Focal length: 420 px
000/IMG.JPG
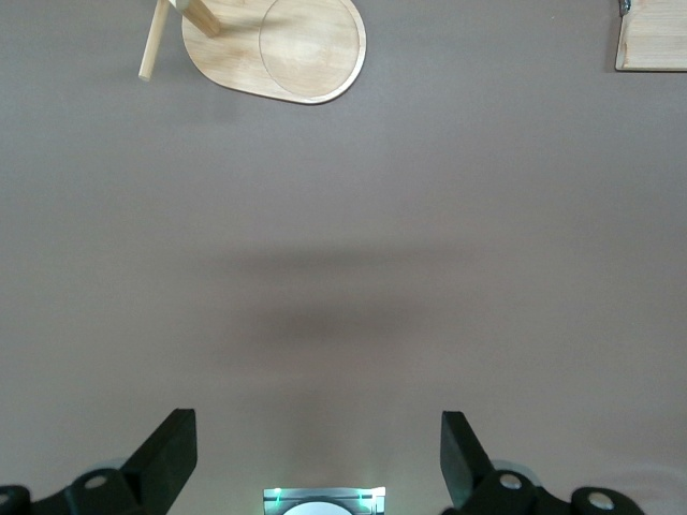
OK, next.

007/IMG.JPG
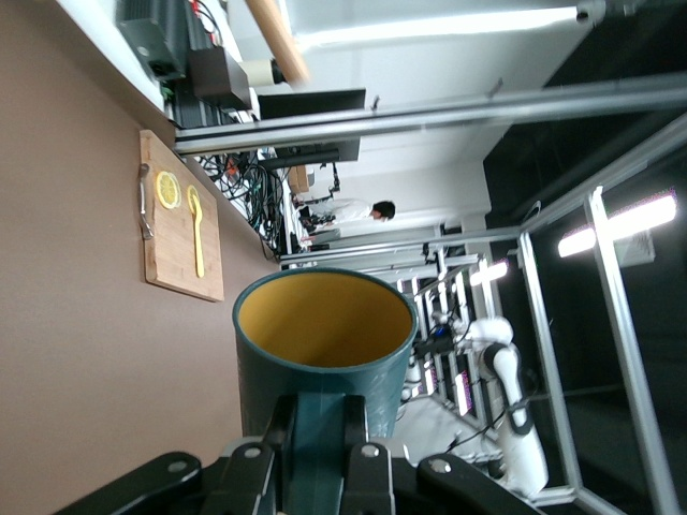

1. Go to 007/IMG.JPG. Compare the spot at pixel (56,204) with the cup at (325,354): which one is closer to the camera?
cup at (325,354)
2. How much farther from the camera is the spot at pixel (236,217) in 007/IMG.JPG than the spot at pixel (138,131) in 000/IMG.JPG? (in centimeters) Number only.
65
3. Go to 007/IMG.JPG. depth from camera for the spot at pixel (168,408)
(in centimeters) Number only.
61
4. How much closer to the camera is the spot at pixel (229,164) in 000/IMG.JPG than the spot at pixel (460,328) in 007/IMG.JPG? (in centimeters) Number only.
73
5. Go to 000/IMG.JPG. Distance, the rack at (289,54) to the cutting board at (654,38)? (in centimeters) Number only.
44
